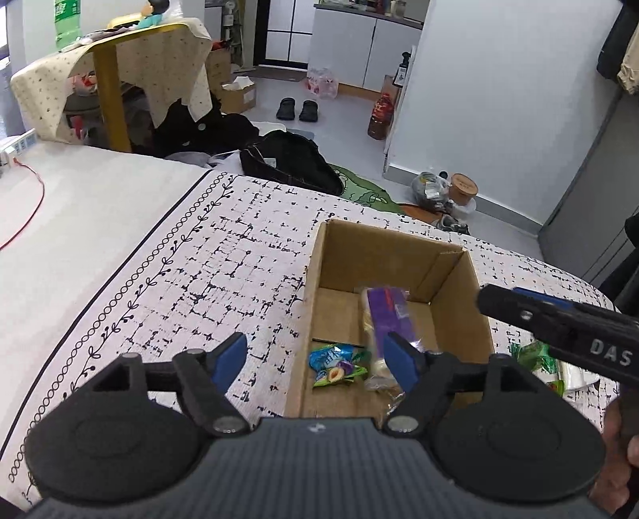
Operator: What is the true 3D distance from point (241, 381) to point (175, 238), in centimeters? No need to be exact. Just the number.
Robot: 22
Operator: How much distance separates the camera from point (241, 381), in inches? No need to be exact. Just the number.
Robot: 10
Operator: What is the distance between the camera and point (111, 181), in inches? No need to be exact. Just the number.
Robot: 17
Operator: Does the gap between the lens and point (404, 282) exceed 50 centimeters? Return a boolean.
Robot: False
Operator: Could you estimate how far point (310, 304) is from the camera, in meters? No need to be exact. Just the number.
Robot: 0.21
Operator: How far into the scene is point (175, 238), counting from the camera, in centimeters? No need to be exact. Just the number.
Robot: 37
